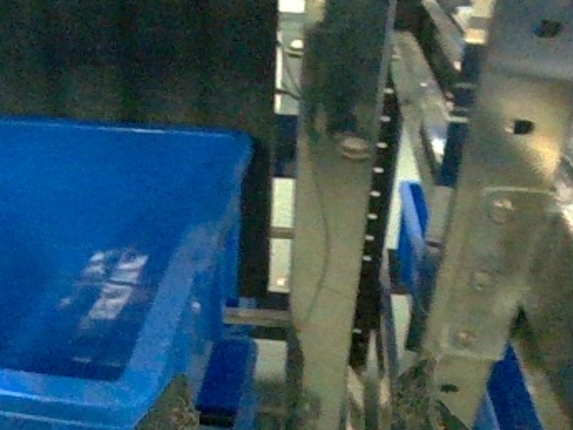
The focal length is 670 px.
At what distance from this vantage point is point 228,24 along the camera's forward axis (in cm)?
56.5

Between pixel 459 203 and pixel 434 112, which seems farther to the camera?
pixel 434 112

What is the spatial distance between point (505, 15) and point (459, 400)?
0.879 feet

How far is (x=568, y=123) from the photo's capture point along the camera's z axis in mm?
344

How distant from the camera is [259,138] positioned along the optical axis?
602 millimetres

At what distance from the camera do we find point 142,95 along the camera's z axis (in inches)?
23.45

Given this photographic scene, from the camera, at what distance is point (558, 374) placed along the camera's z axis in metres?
0.347

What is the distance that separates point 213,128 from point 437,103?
8.30 inches

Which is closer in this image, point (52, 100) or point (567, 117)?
point (567, 117)

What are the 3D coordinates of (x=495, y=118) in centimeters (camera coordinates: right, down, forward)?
(10.5, -4.9, 34.7)

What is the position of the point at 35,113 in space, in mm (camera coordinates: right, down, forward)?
(-235, -96, 612)

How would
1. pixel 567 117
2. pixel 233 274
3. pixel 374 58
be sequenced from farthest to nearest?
pixel 233 274, pixel 567 117, pixel 374 58

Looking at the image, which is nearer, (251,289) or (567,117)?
(567,117)

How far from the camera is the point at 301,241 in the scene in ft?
1.178

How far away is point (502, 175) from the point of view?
0.364 meters

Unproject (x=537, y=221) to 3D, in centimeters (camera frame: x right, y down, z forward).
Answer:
(13.7, 0.4, 37.7)

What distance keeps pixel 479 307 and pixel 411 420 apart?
347 mm

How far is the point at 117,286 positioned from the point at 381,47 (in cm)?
43.6

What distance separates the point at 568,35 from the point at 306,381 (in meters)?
0.242

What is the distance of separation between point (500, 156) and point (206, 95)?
0.305 metres

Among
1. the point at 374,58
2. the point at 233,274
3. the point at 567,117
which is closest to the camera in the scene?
the point at 374,58

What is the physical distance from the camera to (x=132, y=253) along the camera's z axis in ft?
2.116

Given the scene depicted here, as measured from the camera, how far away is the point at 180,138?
0.589 m
